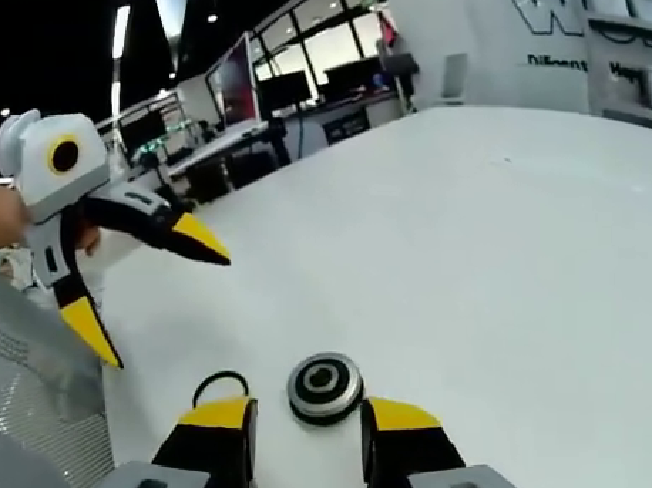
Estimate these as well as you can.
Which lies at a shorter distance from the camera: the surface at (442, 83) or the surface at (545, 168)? The surface at (545, 168)
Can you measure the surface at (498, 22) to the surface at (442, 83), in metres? Roughly 0.71 metres
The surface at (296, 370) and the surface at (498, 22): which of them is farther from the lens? The surface at (498, 22)
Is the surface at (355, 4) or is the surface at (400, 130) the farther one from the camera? The surface at (355, 4)
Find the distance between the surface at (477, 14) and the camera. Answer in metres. Roughly 1.50 metres
